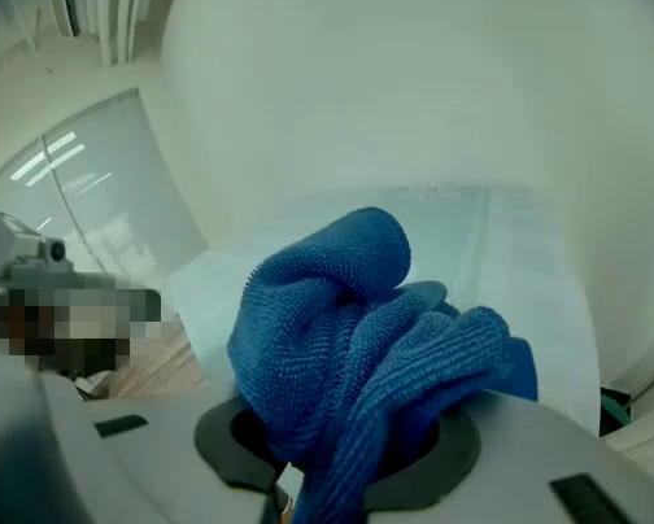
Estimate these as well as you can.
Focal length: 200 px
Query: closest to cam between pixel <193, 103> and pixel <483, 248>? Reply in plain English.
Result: Pretty sure it's pixel <483, 248>.
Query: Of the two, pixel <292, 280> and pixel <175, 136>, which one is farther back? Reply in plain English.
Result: It's pixel <175, 136>.
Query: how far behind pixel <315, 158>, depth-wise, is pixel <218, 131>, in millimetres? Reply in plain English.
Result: Close to 242 mm.
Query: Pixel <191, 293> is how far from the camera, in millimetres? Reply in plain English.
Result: 399 mm, roughly.
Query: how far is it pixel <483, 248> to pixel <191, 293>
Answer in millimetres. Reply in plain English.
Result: Approximately 556 mm.
